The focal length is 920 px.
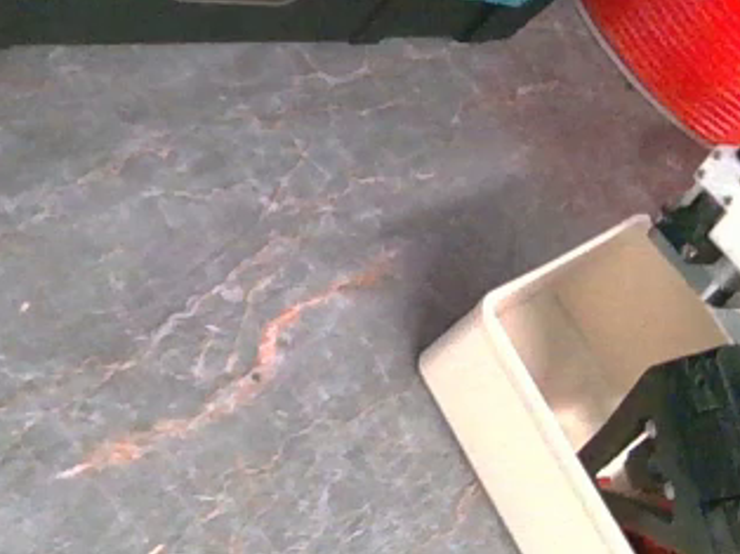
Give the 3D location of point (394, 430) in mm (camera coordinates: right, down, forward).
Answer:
(10, 65, 401)

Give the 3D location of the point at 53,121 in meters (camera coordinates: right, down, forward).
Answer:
(-0.135, -0.066, 0.382)

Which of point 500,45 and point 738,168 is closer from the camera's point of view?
point 738,168

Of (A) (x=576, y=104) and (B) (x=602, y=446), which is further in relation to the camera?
(A) (x=576, y=104)

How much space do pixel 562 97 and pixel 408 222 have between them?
0.465 feet

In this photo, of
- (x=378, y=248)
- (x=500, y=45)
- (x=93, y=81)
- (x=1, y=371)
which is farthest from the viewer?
(x=500, y=45)

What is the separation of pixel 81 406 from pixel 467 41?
285 millimetres

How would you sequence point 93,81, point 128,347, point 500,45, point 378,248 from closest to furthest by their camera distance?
point 128,347 < point 93,81 < point 378,248 < point 500,45

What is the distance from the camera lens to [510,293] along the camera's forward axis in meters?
0.374

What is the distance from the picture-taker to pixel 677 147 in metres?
0.549

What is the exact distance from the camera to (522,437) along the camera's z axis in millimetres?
374

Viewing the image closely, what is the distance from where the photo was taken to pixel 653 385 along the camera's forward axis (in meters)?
0.333

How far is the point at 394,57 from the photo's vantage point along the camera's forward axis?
479 mm

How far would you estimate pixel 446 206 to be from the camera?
0.458 meters

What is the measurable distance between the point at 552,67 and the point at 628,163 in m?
0.070

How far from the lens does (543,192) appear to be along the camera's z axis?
1.606 feet

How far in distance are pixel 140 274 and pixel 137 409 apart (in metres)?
0.056

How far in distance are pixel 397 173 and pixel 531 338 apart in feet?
0.334

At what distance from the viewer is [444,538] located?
0.392m

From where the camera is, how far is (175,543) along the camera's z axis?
344 mm

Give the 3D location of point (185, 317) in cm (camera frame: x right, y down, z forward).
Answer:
(-7.6, 1.6, 37.7)

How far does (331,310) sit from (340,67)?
0.432 feet

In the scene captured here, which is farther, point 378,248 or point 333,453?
point 378,248
